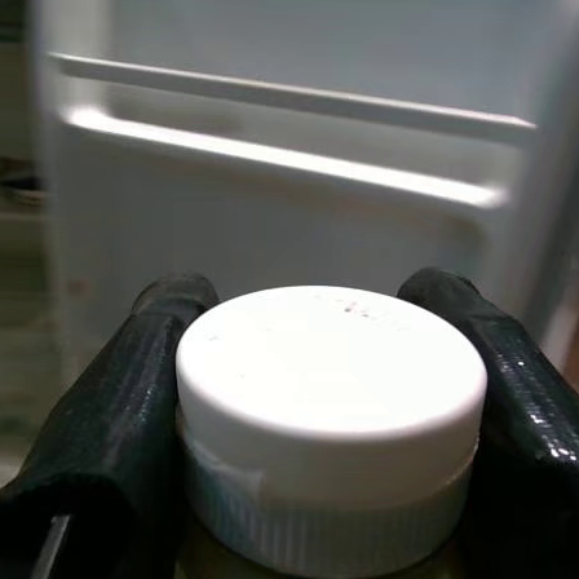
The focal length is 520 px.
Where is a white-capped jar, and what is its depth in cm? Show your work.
Position in the image: (331, 401)
Edges: (181, 432), (477, 432)
Size in pixels = 477 − 181 = 296 px
Actual size ≈ 3.4 cm
Depth = focal length × actual size ÷ size in pixels = 520 × 3.4 ÷ 296 = 6.0 cm
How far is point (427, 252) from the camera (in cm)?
36.9
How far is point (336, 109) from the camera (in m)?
0.32
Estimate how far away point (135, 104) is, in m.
0.40
